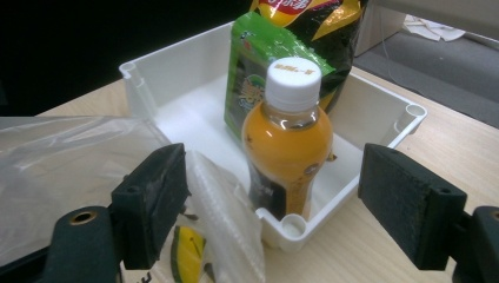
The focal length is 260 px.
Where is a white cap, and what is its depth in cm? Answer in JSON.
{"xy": [293, 73], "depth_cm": 13.5}
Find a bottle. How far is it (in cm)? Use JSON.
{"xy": [286, 133], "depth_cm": 14.9}
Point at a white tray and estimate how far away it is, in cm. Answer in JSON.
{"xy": [175, 78], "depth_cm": 37.0}
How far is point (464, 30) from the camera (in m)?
1.151
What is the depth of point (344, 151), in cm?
31.1
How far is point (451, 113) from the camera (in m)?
0.350
